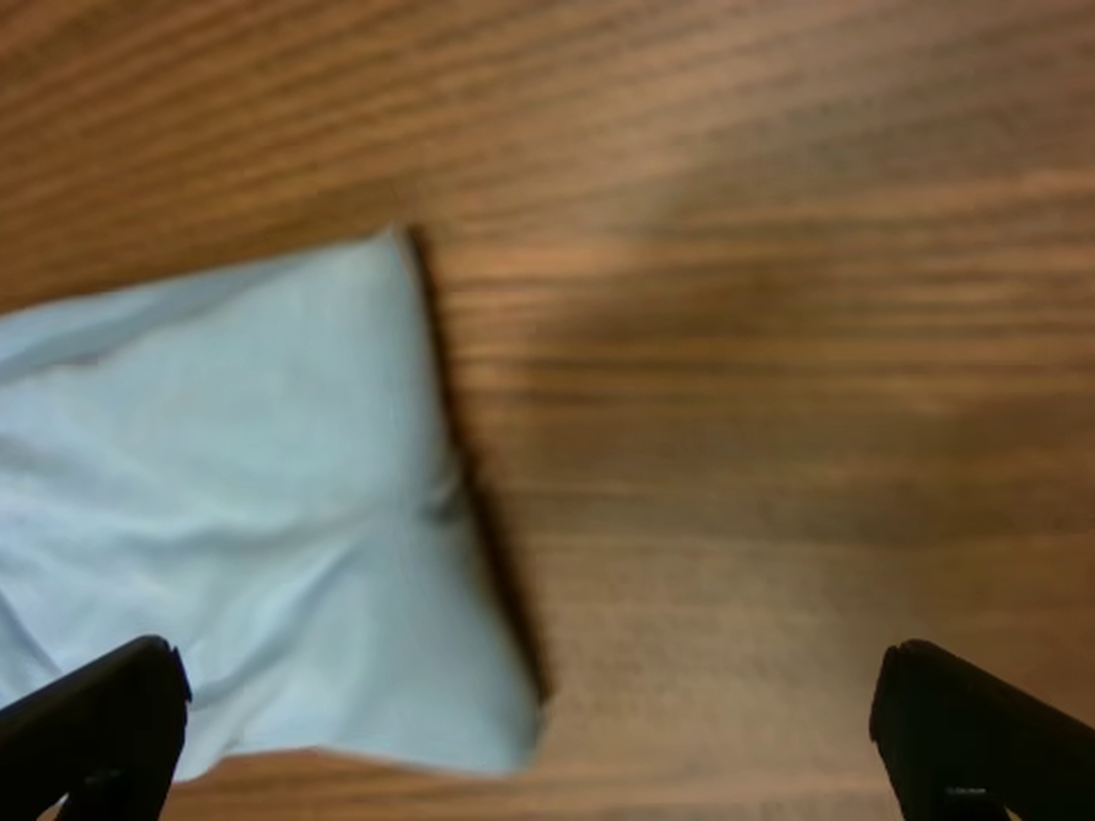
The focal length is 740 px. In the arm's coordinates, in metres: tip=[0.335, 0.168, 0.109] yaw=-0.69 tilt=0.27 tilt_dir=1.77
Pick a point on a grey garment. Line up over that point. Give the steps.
Grey garment: pixel (163, 468)
Going straight down, the gripper lands at: (618, 428)
Offset right in the picture ≈ -0.143 m
Offset up in the picture ≈ -0.022 m
Picture right, in the arm's axes = (cos(yaw), sin(yaw)) = (cos(-0.69), sin(-0.69)) = (0.771, -0.637)
Picture up, in the arm's axes = (-sin(yaw), cos(yaw)) = (0.637, 0.771)
Move = offset right · picture right + offset up · picture up = -0.143 · (0.771, -0.637) + (-0.022) · (0.637, 0.771) = (-0.124, 0.074) m
Target = tip + move = (0.335, 0.168) + (-0.124, 0.074) = (0.211, 0.242) m
Length of the move = √((-0.124)² + 0.074²) = 0.144 m
Lined up to begin with (within 0.02 m)? 0.144 ≥ 0.02, so no
